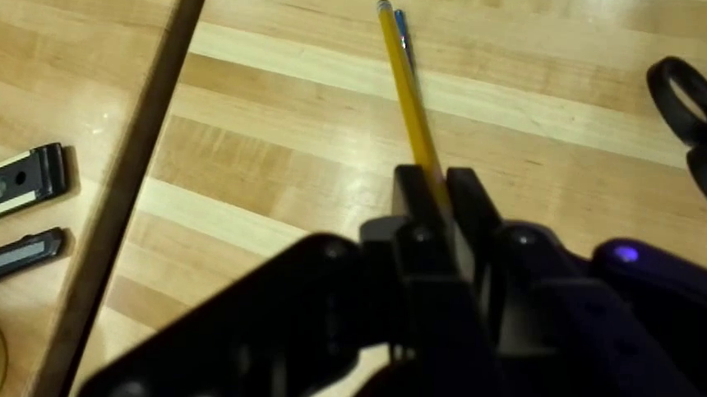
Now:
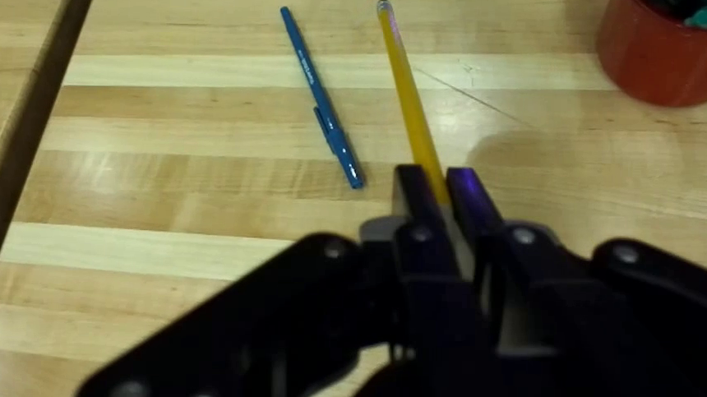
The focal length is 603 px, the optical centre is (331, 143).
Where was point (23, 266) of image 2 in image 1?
[153, 217]
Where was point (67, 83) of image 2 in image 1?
[193, 50]
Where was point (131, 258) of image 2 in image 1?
[236, 232]
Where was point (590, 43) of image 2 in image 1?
out of view
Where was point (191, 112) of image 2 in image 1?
[297, 105]
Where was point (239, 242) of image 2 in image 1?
hidden
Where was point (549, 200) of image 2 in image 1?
hidden
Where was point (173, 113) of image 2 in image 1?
[282, 102]
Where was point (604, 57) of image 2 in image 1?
out of view
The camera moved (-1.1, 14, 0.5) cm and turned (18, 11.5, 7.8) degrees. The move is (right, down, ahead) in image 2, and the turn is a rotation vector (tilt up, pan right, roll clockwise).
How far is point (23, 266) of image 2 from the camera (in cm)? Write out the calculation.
Match in image 1: (153, 217)
Lens distortion: small
With the camera's turn undone = (153, 217) rotated by (-18, -11.5, -7.8) degrees = (11, 480)
Parallax in y = 480 - 266 = 214 px
Pixels from centre = 480 - 143 = 337 px
Depth = (focal length * move down - pixels from centre * move ahead) / parallax = (603 * 14 - 337 * 0.5) / 214 = (8442 - 168.5) / 214 = 8273.5 / 214 = 38.7 cm
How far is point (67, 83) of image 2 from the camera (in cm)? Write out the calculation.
Match in image 1: (193, 50)
Lens distortion: small
With the camera's turn undone = (193, 50) rotated by (-18, -11.5, -7.8) degrees = (57, 271)
Parallax in y = 271 - 83 = 188 px
Pixels from centre = 271 - 143 = 128 px
Depth = (focal length * move down - pixels from centre * move ahead) / parallax = (603 * 14 - 128 * 0.5) / 188 = (8442 - 64) / 188 = 8378 / 188 = 44.6 cm
